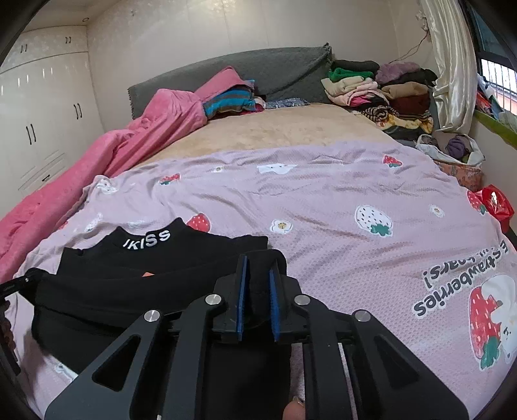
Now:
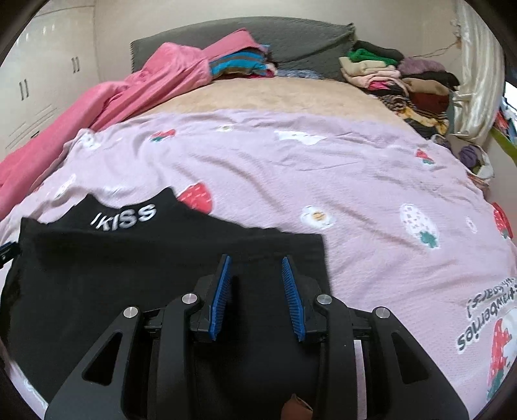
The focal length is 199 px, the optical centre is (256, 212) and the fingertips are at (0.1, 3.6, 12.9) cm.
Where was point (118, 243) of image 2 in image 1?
[143, 260]
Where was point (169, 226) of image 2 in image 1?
[180, 244]
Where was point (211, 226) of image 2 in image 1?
[210, 241]
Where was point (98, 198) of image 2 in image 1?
[126, 229]
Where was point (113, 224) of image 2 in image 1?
[141, 244]
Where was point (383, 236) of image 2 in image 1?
[334, 233]
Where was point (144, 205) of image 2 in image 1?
[162, 231]
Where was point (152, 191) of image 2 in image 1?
[167, 222]
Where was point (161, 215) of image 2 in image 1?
[174, 236]
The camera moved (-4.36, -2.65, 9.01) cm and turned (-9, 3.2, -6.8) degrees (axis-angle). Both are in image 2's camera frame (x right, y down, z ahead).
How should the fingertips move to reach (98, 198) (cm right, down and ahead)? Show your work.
Same point in image 1: (126, 229)
Lens distortion: too large to triangulate
Depth ≈ 21.6 cm
Right of the camera ≈ -22.6 cm
Down from the camera ≈ -1.9 cm
Offset = (right, down, depth) - fingertips = (-22.6, -1.9, 21.6) - (0.1, 3.6, 12.9) = (-22.7, -5.5, 8.7) cm
If I closed now, would that point be between the fingertips? no
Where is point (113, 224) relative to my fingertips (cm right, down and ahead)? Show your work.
Same point in image 1: (141, 244)
Lens distortion: too large to triangulate
Depth ≈ 18.0 cm
Right of the camera ≈ -16.0 cm
Down from the camera ≈ 1.3 cm
Offset = (right, down, depth) - fingertips = (-16.0, 1.3, 18.0) - (0.1, 3.6, 12.9) = (-16.1, -2.3, 5.1) cm
If I closed now, would that point be between the fingertips? no
